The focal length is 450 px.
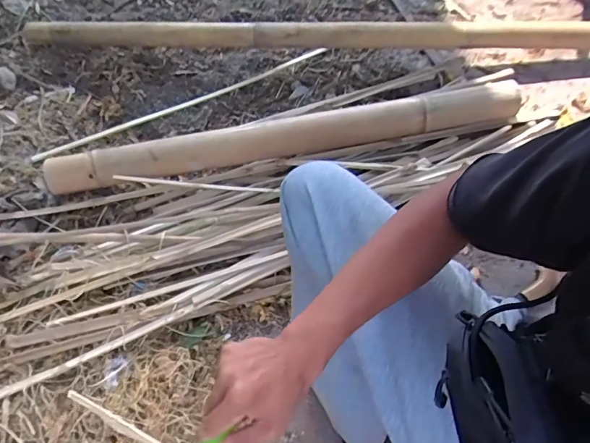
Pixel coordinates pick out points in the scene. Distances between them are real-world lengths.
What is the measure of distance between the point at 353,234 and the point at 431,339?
0.525ft

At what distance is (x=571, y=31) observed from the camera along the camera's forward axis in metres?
1.246

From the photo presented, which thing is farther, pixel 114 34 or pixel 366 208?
pixel 114 34

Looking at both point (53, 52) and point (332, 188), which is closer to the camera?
point (332, 188)

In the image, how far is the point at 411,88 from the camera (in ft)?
3.912

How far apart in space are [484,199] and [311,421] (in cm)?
55.1

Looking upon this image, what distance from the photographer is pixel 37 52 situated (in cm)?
123.8

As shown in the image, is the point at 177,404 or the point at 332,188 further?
the point at 177,404

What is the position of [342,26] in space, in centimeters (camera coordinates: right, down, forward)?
(12.4, -50.9, 117.8)

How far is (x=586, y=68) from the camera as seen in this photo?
1211 mm

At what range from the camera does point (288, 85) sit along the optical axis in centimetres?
123.0

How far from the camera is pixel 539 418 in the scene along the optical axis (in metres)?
0.325

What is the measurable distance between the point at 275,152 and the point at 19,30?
878 mm

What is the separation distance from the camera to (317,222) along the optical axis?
58.4cm

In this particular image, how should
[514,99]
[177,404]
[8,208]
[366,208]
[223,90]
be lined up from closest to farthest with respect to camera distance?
1. [366,208]
2. [177,404]
3. [8,208]
4. [514,99]
5. [223,90]

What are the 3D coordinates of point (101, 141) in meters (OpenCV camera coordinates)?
(-0.480, -0.198, 1.119)

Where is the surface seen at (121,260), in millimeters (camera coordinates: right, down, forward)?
(-344, 76, 892)

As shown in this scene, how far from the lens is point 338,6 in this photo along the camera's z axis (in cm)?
143.6

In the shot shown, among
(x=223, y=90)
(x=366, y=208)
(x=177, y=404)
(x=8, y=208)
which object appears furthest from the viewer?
(x=223, y=90)

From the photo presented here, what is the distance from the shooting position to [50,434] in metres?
0.746

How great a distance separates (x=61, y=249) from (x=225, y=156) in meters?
0.385

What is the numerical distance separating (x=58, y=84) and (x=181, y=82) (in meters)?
0.320

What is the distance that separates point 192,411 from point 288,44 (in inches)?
36.67
